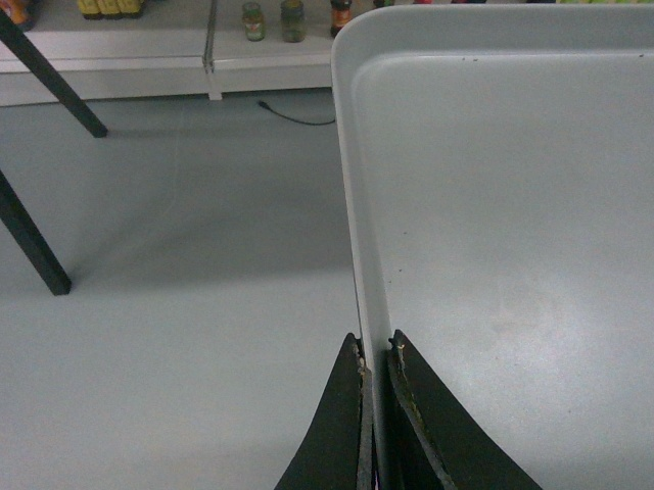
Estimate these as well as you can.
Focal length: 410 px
> what is distance between the surface at (507, 188) and the surface at (468, 237)
Report lengths in millimeters.
24 millimetres.
> Which of the surface at (445, 148) or the surface at (607, 333) is the shorter distance from the camera?
The surface at (607, 333).
> What distance is the surface at (507, 188) from the camera at, in millimeters?
133 millimetres.
> Tell me how far into the scene the surface at (381, 185) sits, measured from the camera. Report lengths in millimeters.
136 millimetres.
> Give the depth of the surface at (632, 286) relative to the camera. Report lengths in millimeters.
126 millimetres.
> the depth at the surface at (468, 237), in millimeters?
124 millimetres.
> Can you tell how far the surface at (493, 226) is from the camera, in millimeters?
125 millimetres.
